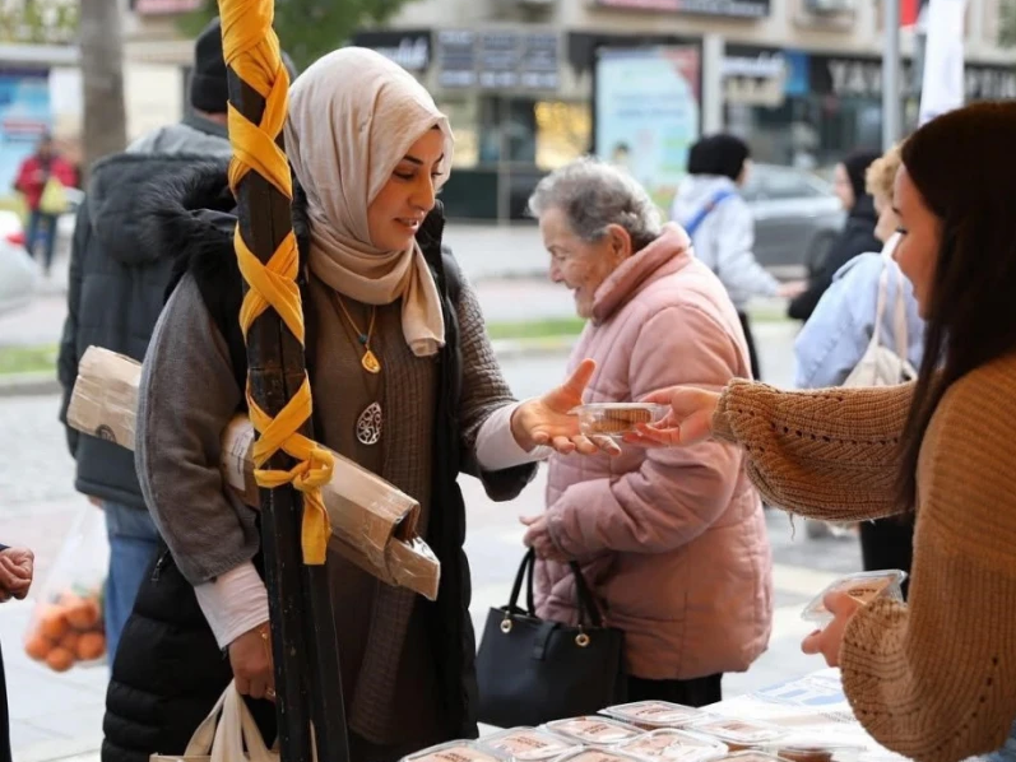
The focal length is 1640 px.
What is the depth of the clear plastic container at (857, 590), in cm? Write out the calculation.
Opposite edges: (803, 611), (907, 576)
True span ≈ 17.8 cm
Apparent span = √((907 - 803)² + (611 - 576)²) = 110 px
Depth = focal length × true span / apparent span = 1640 × 17.8 / 110 = 265.4 cm
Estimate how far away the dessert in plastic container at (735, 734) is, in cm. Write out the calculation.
Opposite edges: (689, 726), (780, 738)
True span ≈ 15.4 cm
Apparent span = √((780 - 689)² + (738 - 726)²) = 92 px
Depth = focal length × true span / apparent span = 1640 × 15.4 / 92 = 274.5 cm
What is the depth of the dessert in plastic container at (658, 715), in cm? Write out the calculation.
Opposite edges: (598, 714), (706, 714)
True span ≈ 18.7 cm
Apparent span = 706 - 598 = 108 px
Depth = focal length × true span / apparent span = 1640 × 18.7 / 108 = 284.0 cm
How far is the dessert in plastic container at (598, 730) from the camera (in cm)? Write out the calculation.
Opposite edges: (543, 729), (642, 729)
True span ≈ 16.3 cm
Apparent span = 642 - 543 = 99 px
Depth = focal length × true span / apparent span = 1640 × 16.3 / 99 = 270.0 cm
